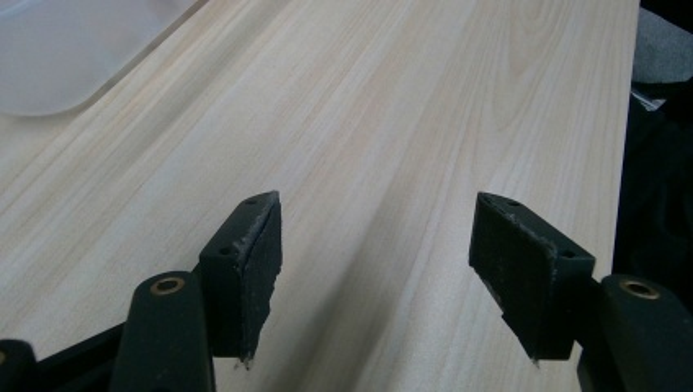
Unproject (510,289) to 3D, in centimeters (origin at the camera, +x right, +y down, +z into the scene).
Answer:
(3.9, 2.2, 8.4)

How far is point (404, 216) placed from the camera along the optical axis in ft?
0.490

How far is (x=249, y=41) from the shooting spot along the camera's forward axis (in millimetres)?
168

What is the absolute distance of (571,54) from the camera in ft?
0.700

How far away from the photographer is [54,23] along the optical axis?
148 mm

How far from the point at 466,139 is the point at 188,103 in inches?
5.01

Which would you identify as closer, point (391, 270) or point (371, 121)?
point (391, 270)

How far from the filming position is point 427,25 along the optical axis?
0.648 feet

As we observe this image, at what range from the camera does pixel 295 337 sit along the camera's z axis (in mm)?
123

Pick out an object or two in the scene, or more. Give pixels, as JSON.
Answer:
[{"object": "clear bin", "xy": [74, 49]}]

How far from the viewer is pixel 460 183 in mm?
161

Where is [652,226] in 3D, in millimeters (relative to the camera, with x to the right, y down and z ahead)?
(201, 20, 231)

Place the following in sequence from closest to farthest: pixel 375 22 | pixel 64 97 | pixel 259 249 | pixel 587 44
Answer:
pixel 259 249 < pixel 64 97 < pixel 375 22 < pixel 587 44

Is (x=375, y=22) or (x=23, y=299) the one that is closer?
(x=23, y=299)

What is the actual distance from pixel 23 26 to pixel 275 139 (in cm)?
11.2

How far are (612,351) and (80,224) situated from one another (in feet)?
0.499

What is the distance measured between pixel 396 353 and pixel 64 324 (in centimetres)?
11.0

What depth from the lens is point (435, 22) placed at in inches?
7.87
